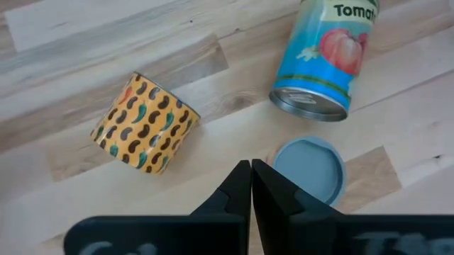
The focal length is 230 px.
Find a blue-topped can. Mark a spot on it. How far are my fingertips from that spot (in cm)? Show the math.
Where the fingertips would meet: pixel (250, 170), depth ≈ 11.0 cm
Blue-topped can: pixel (320, 66), depth ≈ 17.4 cm
Forward = object depth - fingertip depth = 17.4 - 11.0 = 6.4 cm
Right of the fingertips ≈ 6.0 cm
Down from the fingertips ≈ -6.8 cm
Total distance = √(forward² + right² + down²) = √(6.4² + 6.0² + (-6.8)²) = 11.1 cm
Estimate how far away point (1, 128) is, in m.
0.210
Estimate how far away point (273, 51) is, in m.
0.237
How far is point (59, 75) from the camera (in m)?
0.219
